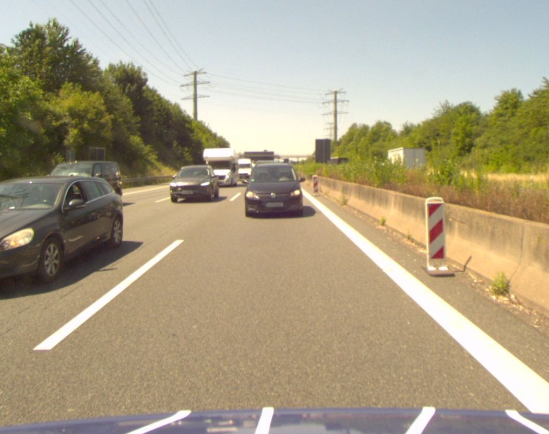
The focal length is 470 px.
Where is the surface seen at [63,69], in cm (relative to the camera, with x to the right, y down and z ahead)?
(-2313, -1621, 5037)

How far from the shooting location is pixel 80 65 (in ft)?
160

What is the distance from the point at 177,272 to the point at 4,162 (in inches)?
937

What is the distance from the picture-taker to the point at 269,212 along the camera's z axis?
1388cm

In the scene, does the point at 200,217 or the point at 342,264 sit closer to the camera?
the point at 342,264

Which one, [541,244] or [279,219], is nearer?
[541,244]

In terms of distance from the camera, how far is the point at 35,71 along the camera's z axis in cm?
4395

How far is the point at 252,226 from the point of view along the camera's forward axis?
13.0 meters

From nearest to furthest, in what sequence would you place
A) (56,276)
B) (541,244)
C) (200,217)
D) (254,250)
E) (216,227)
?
(541,244) → (56,276) → (254,250) → (216,227) → (200,217)

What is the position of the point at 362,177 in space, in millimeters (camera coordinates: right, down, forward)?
(2943, -1363, 15894)

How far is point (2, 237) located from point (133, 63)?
74793 mm

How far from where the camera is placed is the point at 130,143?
56582mm

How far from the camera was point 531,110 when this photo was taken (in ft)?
165

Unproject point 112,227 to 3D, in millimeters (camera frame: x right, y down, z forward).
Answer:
(-3075, 169, 9016)

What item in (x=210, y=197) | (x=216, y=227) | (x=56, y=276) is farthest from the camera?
(x=210, y=197)

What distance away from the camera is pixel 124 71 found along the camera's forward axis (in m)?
73.7

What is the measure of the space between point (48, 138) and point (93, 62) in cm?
2116

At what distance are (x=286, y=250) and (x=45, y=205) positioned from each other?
4659mm

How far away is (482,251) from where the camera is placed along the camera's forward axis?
632 cm

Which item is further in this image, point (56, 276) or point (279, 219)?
point (279, 219)

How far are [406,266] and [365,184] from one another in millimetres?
7756

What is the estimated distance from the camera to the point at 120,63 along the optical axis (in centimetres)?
7533

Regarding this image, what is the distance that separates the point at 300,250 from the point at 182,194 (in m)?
12.3
